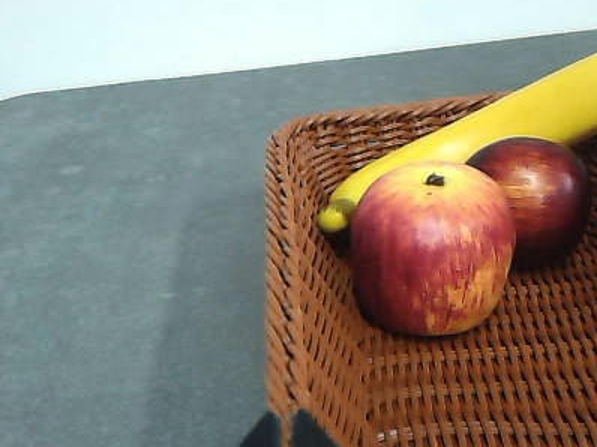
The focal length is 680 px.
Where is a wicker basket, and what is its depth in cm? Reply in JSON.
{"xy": [573, 432], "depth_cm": 25.5}
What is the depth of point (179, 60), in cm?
69.5
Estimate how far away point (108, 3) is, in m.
0.663
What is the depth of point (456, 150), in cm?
35.0
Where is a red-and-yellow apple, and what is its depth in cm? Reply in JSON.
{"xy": [431, 230], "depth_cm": 26.6}
